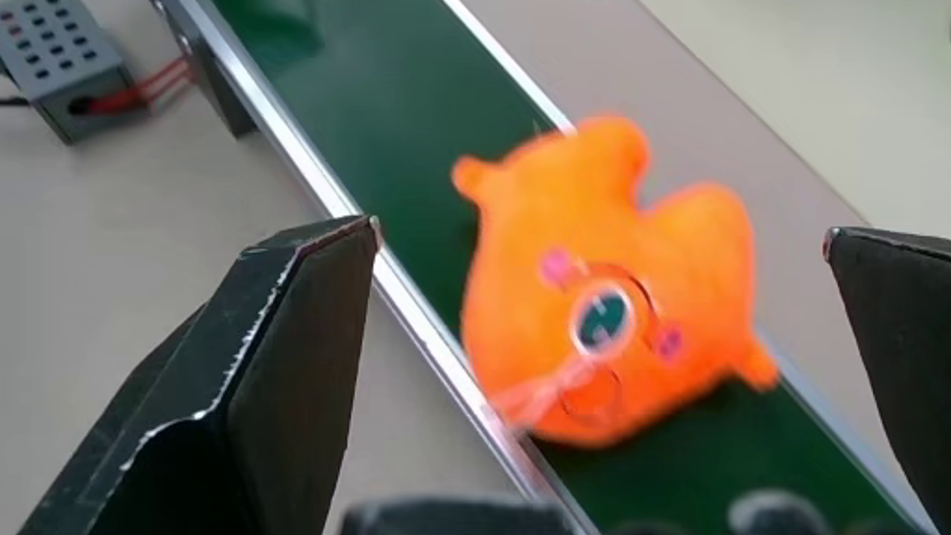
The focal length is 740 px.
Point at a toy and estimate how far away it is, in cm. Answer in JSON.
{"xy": [610, 307], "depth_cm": 19.1}
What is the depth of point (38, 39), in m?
0.304
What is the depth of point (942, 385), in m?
0.078
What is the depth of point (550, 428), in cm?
19.5
